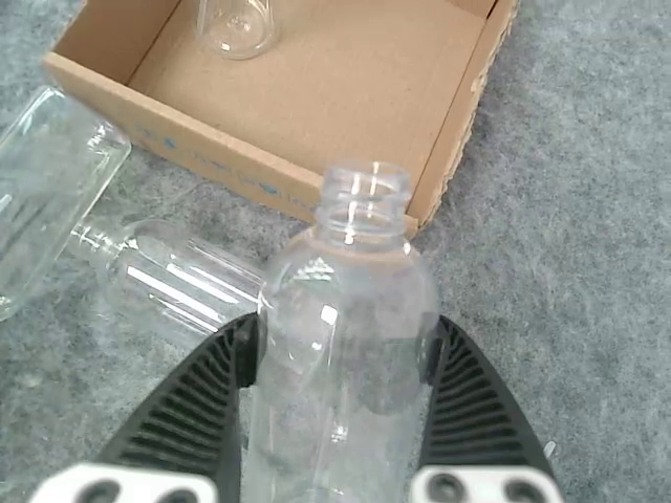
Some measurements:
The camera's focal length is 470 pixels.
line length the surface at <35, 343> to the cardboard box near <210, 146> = 11.6 centimetres.
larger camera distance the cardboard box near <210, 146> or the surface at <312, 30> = The surface at <312, 30>.
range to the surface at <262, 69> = 26.1 centimetres.
